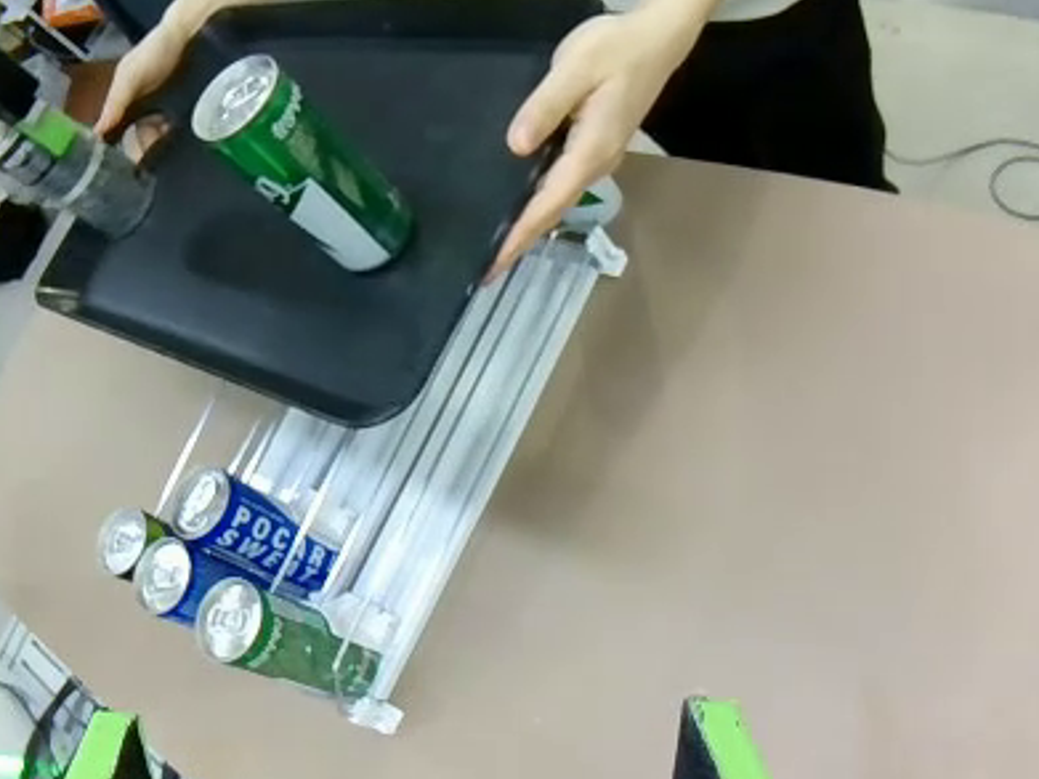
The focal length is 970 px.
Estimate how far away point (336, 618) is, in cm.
67.7
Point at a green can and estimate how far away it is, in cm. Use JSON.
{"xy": [253, 112], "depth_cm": 46.2}
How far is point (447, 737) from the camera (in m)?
0.61
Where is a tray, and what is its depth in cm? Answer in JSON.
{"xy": [216, 285], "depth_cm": 64.4}
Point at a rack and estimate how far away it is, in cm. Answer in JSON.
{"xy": [399, 490], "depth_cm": 70.6}
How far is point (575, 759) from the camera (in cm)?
56.6
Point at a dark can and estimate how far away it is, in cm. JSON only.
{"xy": [224, 517], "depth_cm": 60.4}
